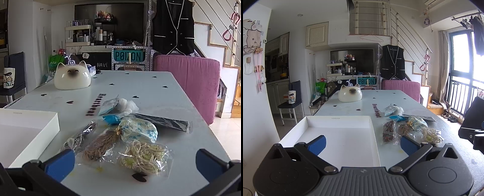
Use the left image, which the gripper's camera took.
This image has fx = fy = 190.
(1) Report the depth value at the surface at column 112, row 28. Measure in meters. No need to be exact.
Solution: 2.2 m
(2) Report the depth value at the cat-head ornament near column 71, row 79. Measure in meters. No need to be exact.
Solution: 0.8 m
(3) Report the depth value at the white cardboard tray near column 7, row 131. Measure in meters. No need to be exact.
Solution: 0.4 m
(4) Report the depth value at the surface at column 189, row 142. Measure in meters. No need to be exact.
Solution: 0.4 m
